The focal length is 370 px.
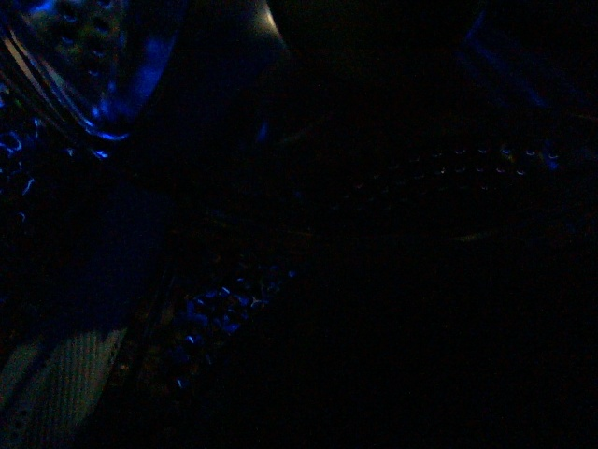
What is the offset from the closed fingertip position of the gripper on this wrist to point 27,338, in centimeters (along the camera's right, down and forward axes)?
(-16.4, 4.3, 10.8)

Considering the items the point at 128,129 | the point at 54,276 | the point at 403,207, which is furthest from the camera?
the point at 403,207

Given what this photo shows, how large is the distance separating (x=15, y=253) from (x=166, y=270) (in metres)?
0.096

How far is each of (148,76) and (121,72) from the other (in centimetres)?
2.2

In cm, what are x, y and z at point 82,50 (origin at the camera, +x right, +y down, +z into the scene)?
(-14.7, -12.3, 25.2)

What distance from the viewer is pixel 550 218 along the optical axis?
1.043ft

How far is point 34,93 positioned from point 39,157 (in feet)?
0.154

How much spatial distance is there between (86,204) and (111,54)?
0.108 metres

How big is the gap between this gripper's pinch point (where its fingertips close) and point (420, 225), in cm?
27.1

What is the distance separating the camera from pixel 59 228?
0.256 metres

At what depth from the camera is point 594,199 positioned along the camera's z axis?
29.7 centimetres

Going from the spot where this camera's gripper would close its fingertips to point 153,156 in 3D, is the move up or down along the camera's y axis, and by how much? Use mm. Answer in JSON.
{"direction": "up", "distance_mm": 79}

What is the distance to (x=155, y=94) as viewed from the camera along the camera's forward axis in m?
0.263

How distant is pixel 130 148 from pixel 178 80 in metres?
0.084

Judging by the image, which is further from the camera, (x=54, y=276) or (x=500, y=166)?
(x=500, y=166)

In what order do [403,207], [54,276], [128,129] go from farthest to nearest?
[403,207]
[128,129]
[54,276]

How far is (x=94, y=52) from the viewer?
0.830 ft

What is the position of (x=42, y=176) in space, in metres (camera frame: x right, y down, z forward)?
(-0.184, -0.039, 0.265)

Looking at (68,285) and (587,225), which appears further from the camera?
(587,225)

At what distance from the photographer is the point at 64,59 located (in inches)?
10.08

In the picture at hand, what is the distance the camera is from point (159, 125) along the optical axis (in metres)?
0.285

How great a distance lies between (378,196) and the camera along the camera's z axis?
349 millimetres

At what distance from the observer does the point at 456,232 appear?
1.134 ft

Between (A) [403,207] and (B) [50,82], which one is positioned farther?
(A) [403,207]

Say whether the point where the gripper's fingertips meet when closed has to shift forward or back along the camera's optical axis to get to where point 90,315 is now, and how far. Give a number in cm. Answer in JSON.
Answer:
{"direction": "forward", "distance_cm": 13.0}

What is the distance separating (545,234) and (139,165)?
1.148 ft

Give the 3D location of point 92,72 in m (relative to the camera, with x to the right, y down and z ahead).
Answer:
(-0.148, -0.113, 0.264)
